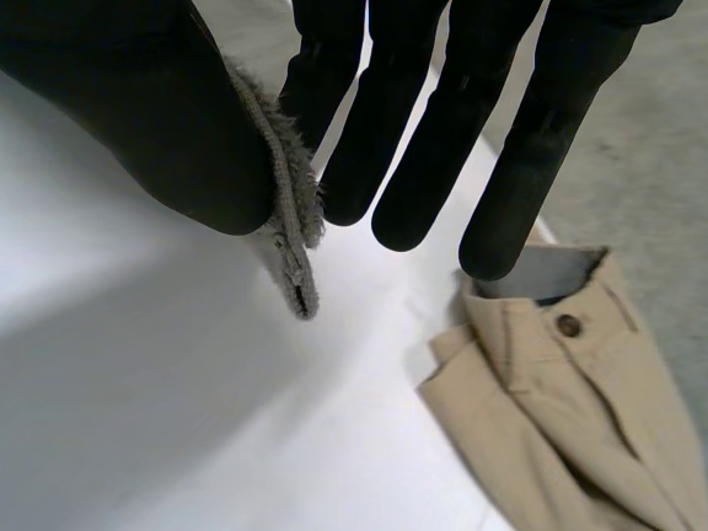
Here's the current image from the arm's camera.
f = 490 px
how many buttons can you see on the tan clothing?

just one

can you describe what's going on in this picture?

a black robotic hand is holding a piece of fuzzy grey fabric above a smooth white surface. a tan piece of clothing with a button at the waist lies on the right side. a blurry greyish floor is visible beyond the edge of the surface.

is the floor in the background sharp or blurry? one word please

blurry

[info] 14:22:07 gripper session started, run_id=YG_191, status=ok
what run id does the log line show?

the run id is YG_191.

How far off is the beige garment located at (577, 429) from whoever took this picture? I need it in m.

0.291 meters.

